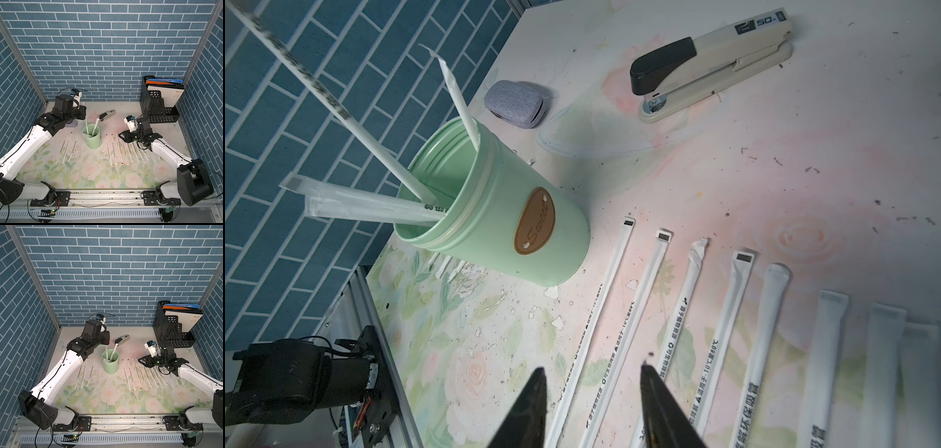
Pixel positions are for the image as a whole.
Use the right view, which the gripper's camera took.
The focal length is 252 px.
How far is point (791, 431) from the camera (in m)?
0.166
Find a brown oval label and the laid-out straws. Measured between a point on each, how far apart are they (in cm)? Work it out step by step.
Brown oval label: at (534, 221), depth ≈ 21.9 cm
Laid-out straws: at (769, 310), depth ≈ 19.2 cm
Gap in the image plane ≈ 19.5 cm
Depth gap = 21.9 - 19.2 = 2.7 cm
Straight-line distance = sqrt(gap in the image plane^2 + depth gap^2) = sqrt(19.5^2 + 2.7^2) = 19.7 cm
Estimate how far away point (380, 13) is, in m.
0.490
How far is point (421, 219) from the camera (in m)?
0.201
